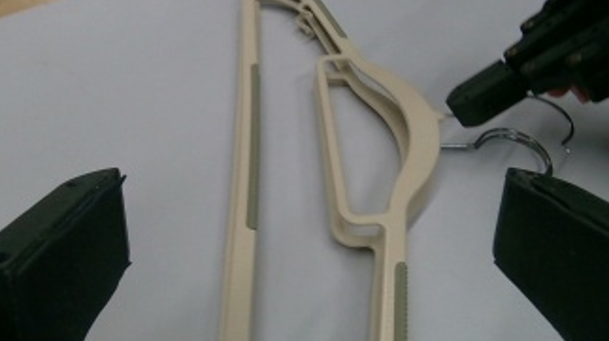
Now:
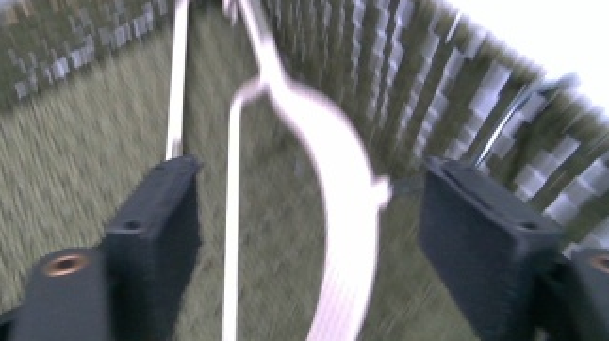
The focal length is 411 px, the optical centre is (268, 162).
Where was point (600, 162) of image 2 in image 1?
out of view
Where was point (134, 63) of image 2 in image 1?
out of view
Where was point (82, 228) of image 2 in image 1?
out of view
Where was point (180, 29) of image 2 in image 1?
out of view
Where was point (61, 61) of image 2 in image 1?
out of view
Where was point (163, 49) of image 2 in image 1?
out of view
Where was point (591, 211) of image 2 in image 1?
out of view
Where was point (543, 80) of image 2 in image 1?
out of view
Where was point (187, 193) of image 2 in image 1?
on the gripper
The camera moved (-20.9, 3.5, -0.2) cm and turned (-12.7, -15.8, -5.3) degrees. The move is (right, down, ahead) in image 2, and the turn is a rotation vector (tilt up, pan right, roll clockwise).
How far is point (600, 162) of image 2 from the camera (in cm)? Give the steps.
Same point in image 1: out of view, so can't triangulate
Estimated depth ≈ 10.7 cm
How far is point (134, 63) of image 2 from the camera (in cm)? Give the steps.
Same point in image 1: out of view, so can't triangulate
Estimated depth ≈ 29.5 cm
